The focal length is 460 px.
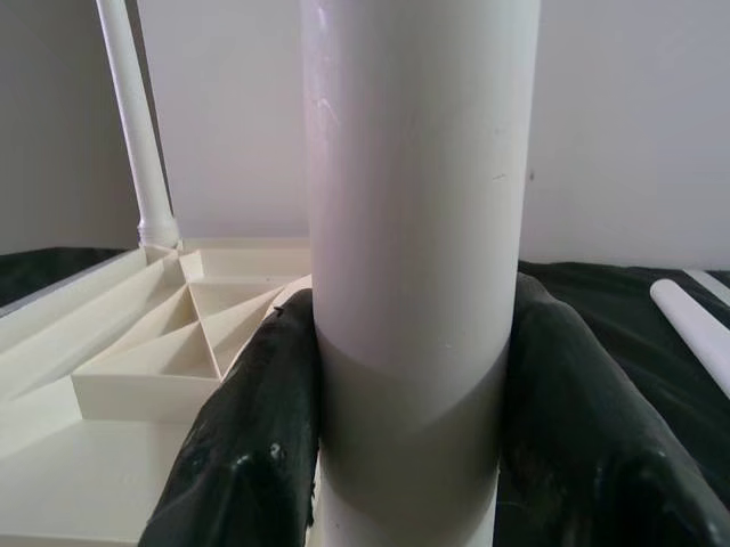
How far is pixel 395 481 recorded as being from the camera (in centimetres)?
7.3

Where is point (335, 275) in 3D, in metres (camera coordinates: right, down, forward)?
(-0.004, 0.001, 0.069)

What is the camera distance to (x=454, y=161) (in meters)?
0.06

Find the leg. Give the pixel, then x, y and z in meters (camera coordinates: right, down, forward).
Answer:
[416,171], at (0.007, -0.012, 0.061)

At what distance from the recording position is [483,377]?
7.0cm

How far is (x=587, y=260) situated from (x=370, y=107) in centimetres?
58.0

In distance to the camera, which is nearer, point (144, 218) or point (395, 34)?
point (395, 34)

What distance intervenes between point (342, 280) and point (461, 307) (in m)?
0.02

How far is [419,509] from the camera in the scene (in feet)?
0.24

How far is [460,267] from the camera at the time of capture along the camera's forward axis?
0.210 ft

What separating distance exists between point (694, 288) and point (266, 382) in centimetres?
54.2

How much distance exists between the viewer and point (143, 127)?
521 millimetres

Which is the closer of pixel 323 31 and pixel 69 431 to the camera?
pixel 323 31

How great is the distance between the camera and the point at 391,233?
6.3cm

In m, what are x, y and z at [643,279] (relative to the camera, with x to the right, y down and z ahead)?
(0.305, 0.015, 0.496)

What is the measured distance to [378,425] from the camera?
71 mm

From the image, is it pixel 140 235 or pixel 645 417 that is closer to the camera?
pixel 645 417

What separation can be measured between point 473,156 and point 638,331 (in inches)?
16.51
